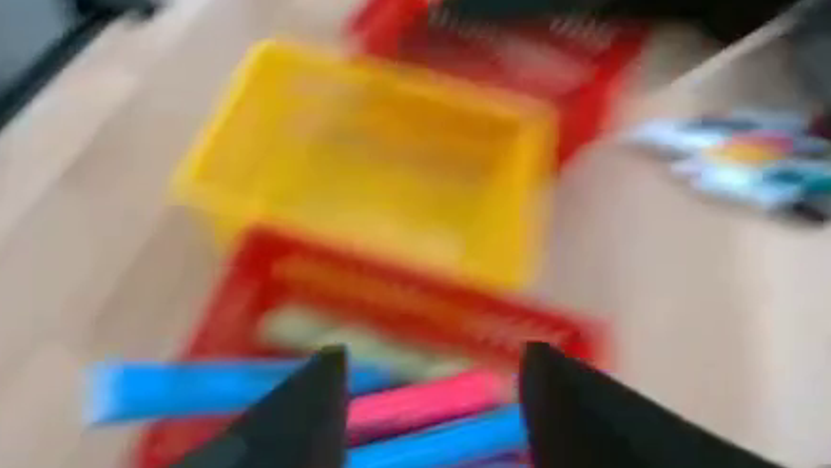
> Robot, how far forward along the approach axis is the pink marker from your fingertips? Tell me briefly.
7.2 cm or so.
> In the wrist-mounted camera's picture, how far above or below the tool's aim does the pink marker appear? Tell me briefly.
Estimate: 5.9 cm down.
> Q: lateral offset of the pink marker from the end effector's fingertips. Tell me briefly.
Roughly 0.3 cm to the left.
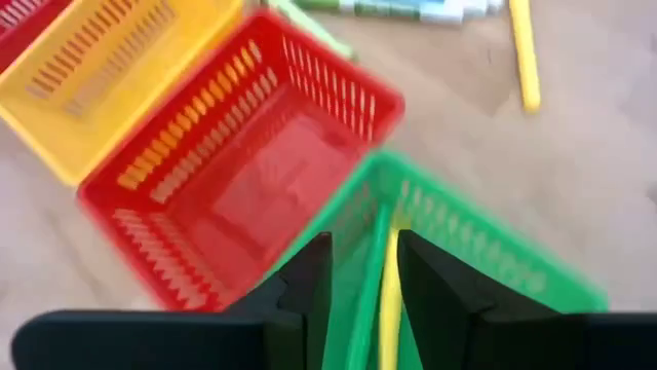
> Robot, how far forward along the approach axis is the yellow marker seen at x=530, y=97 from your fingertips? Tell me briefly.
11.6 cm or so.
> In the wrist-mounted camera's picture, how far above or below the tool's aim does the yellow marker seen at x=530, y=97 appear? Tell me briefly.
Estimate: 3.6 cm up.
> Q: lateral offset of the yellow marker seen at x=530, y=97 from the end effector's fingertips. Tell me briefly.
Roughly 11.3 cm to the right.
